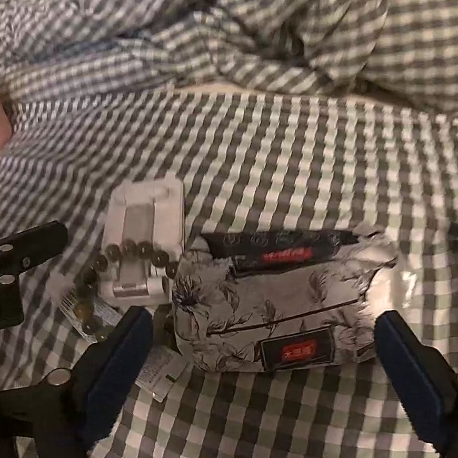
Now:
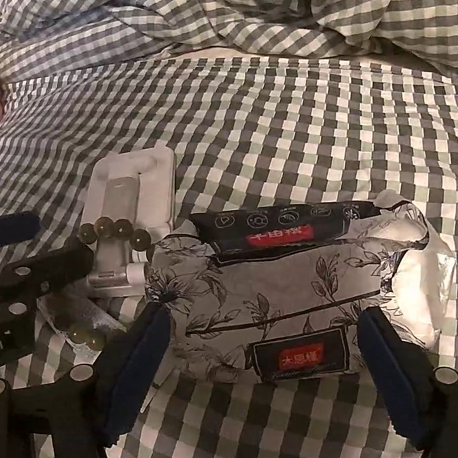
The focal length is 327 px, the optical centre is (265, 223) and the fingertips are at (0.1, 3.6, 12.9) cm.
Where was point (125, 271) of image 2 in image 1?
[145, 284]
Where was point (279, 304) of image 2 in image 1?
[282, 308]
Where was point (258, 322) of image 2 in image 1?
[266, 323]
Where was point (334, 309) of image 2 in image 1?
[323, 313]
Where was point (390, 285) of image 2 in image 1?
[365, 296]
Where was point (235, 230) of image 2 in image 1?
[240, 248]
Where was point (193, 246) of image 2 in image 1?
[212, 259]
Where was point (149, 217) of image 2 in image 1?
[164, 239]
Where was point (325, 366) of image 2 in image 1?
[316, 359]
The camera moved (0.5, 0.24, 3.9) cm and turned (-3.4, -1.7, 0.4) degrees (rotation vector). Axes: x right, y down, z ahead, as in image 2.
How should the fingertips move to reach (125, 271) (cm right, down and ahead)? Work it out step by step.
Same point in image 1: (145, 284)
Lens distortion: too large to triangulate
Depth by eye ≈ 16.1 cm
Right of the camera ≈ -7.5 cm
Down from the camera ≈ 2.6 cm
From the fingertips = (right, down, depth) − fingertips = (-7.5, 2.6, 16.1) − (0.1, 3.6, 12.9) = (-7.6, -1.0, 3.2) cm
If I closed now, would that point be between the fingertips? no
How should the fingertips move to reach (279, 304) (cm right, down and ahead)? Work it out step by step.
Same point in image 1: (282, 308)
Lens distortion: too large to triangulate
Depth by eye ≈ 12.1 cm
Right of the camera = (x − centre x) × depth ÷ focal length = (279 − 265) × 12.1 ÷ 327 = 0.5 cm
Down from the camera = (y − centre y) × depth ÷ focal length = (304 − 223) × 12.1 ÷ 327 = 3.0 cm
From the fingertips = (right, down, depth) − fingertips = (0.5, 3.0, 12.1) − (0.1, 3.6, 12.9) = (0.4, -0.6, -0.8) cm
If I closed now, would that point be between the fingertips? yes
